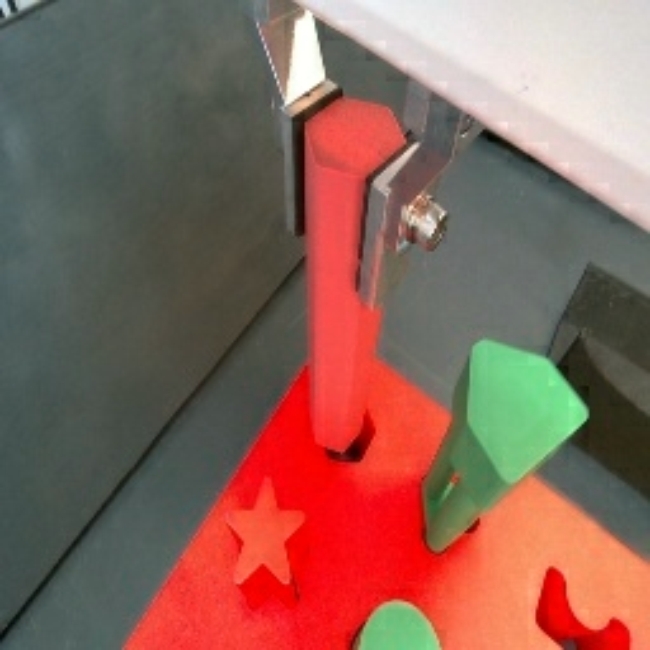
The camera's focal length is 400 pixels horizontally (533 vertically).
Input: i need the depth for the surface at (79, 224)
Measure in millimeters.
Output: 256 mm, roughly.
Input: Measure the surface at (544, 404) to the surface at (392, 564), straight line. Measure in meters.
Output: Close to 0.111 m.
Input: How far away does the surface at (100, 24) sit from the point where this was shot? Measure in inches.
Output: Somewhere near 10.4 in.
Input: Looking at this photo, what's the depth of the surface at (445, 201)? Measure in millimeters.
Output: 408 mm, roughly.
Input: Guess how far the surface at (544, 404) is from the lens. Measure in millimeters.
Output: The camera is 138 mm from the surface at (544, 404).
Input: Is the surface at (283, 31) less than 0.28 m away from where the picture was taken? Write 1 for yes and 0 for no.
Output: 1
